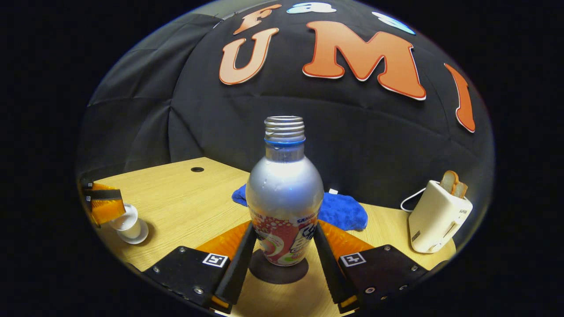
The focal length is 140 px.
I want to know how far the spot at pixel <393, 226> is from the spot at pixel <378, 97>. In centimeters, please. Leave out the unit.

39.1

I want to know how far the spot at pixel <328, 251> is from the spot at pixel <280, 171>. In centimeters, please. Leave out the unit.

7.9

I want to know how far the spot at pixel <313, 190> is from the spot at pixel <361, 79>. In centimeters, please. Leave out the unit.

36.2

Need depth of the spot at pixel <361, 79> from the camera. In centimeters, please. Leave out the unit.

26.3

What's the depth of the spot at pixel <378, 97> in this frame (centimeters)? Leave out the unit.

26.1

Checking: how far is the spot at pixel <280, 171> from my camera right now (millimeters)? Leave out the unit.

89

